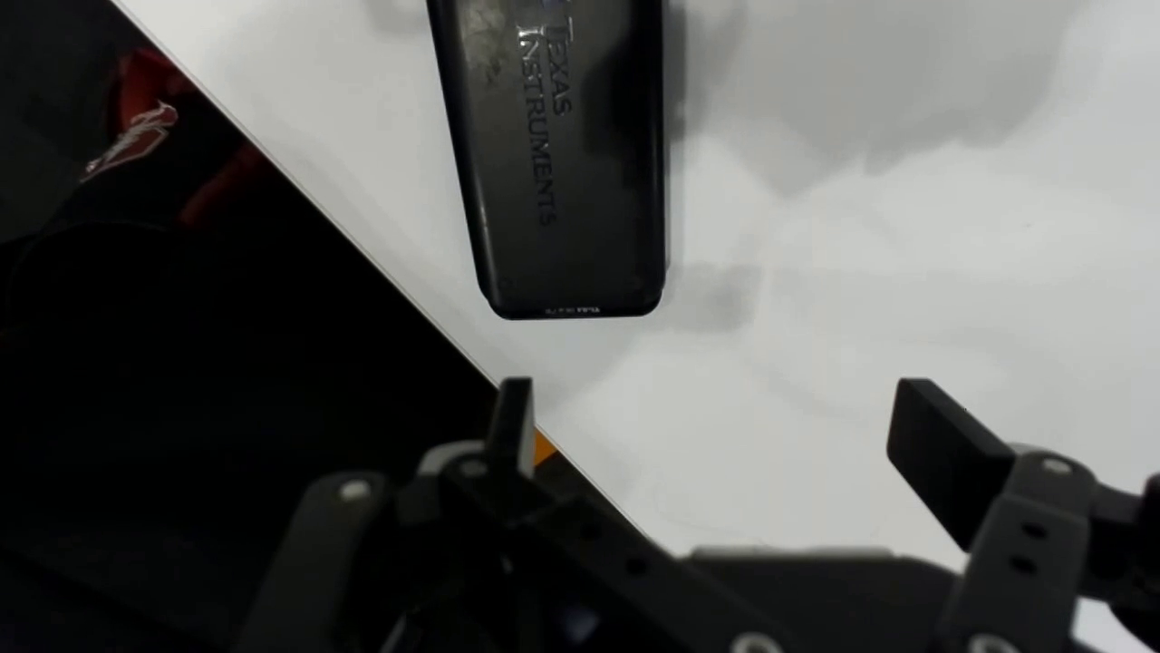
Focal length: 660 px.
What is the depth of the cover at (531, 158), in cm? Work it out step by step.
Actual span ≈ 8.4 cm
Edges: (456, 160), (665, 157)
Apparent span = sqrt((665 - 456)^2 + (160 - 157)^2) = 209 px
Depth = focal length * actual span / apparent span = 660 * 8.4 / 209 = 26.5 cm
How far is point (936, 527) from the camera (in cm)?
40.8
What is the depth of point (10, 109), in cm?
103.5
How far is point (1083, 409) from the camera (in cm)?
34.8
